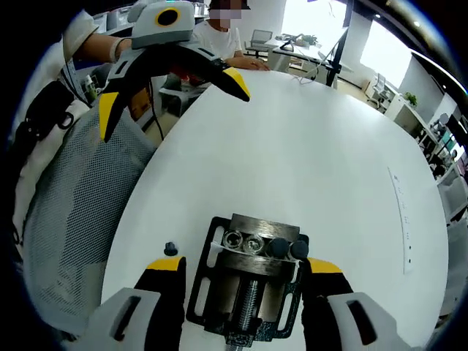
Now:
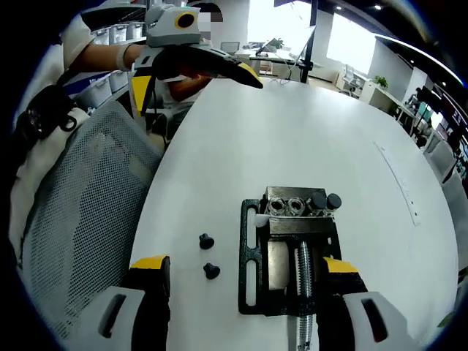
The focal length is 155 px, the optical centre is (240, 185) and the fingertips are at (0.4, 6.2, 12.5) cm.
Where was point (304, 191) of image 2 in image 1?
[274, 226]
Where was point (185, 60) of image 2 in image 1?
[171, 60]
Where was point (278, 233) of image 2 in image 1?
[229, 267]
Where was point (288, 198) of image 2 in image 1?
[250, 233]
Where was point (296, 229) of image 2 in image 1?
[249, 267]
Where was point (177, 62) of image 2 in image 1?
[163, 62]
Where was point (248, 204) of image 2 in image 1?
[218, 222]
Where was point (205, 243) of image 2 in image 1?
[169, 251]
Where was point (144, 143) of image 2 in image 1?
[137, 138]
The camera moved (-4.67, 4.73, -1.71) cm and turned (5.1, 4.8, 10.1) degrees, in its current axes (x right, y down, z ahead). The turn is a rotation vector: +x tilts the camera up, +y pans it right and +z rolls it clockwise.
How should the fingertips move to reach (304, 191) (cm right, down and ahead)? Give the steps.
Same point in image 1: (274, 226)
Lens distortion: small
With the camera's turn undone = (274, 226) rotated by (-5.1, -4.8, -10.1) degrees = (269, 235)
Parallax in y = 235 − 191 = 44 px
Pixels from centre = 235 − 185 = 50 px
Depth = (focal length × move down − pixels from centre × move ahead) ÷ parallax = (155 × 4.73 − 50 × (-1.71)) ÷ 44 = (733.15 − (-85.5)) ÷ 44 = 818.65 ÷ 44 = 18.6 cm
Right of the camera ≈ 8.2 cm
Down from the camera ≈ 0.7 cm
From the fingertips = (right, down, depth) − fingertips = (8.2, 0.7, 18.6) − (0.4, 6.2, 12.5) = (7.8, -5.5, 6.1) cm
Between the fingers? no
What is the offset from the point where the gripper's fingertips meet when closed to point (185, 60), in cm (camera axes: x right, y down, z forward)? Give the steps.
Same point in image 1: (171, 60)
Lens distortion: too large to triangulate
Estimated depth ≈ 15.5 cm
Right of the camera ≈ -7.8 cm
Down from the camera ≈ -17.7 cm
From the fingertips = (right, down, depth) − fingertips = (-7.8, -17.7, 15.5) − (0.4, 6.2, 12.5) = (-8.2, -23.9, 3.0) cm
Between the fingers? no
